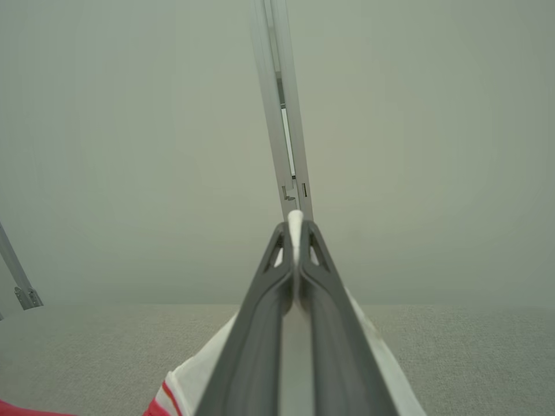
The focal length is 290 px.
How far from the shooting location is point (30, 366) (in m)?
0.37

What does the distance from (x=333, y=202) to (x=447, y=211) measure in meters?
0.17

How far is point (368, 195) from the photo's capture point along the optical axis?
16.95 inches

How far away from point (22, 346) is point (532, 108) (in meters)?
0.78

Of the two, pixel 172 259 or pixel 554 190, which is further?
pixel 172 259

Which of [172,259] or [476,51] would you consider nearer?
[476,51]

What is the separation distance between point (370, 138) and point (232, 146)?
20.8 centimetres

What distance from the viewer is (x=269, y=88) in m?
0.40

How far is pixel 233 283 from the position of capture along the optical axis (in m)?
0.53

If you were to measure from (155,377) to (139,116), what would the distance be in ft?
1.23

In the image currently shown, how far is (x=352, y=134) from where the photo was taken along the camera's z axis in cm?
40.5

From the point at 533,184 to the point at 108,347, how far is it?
627 millimetres

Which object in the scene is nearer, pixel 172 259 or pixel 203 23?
pixel 203 23

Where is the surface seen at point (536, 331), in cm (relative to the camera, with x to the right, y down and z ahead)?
(31.5, 15.1, 32.6)

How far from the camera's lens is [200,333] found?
39.8 cm

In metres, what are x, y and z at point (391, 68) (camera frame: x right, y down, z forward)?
(0.150, -0.184, 0.367)

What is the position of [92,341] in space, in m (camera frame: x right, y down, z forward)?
(-0.261, 0.190, 0.407)

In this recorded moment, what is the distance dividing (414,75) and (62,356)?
0.60m

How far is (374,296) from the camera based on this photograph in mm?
483

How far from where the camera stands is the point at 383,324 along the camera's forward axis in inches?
14.48

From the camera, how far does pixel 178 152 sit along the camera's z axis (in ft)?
1.53
